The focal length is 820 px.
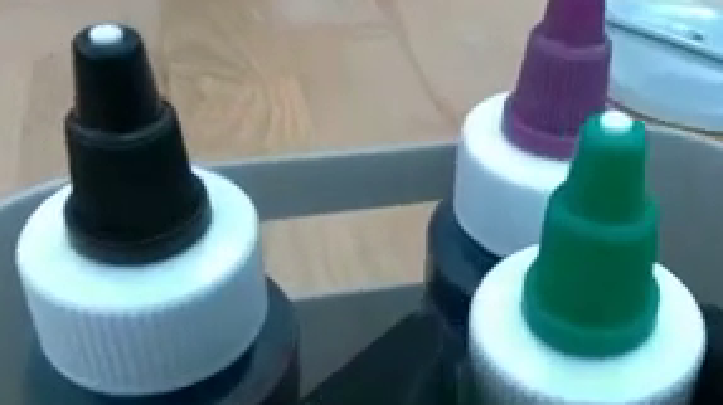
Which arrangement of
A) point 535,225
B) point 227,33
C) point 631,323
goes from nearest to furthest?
point 631,323
point 535,225
point 227,33

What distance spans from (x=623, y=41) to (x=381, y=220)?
13.6 cm

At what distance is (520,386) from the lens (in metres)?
0.081

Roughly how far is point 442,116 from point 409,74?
0.095 feet

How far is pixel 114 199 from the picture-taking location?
90 mm

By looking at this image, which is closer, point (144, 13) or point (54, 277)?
point (54, 277)

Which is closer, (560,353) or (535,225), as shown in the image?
(560,353)

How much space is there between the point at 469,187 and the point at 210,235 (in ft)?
0.115

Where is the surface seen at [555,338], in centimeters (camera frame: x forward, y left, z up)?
(8.3, -2.0, -1.4)

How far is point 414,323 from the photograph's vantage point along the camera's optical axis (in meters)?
0.097

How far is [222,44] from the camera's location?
1.018 ft

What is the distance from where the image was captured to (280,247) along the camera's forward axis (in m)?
0.232

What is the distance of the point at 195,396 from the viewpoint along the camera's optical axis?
3.73 inches

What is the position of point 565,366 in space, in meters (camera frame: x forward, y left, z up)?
(0.082, -0.021, -0.017)

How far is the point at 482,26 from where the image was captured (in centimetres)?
32.8

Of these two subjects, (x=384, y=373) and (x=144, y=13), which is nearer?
(x=384, y=373)

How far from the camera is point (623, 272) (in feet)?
0.255

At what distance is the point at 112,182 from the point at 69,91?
210mm

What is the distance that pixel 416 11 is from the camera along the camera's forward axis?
33.7cm

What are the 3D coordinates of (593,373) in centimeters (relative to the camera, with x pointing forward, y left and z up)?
(8.1, -2.4, -1.7)

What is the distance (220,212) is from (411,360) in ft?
0.093

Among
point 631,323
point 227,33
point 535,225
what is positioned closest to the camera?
point 631,323

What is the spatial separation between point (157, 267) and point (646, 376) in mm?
53
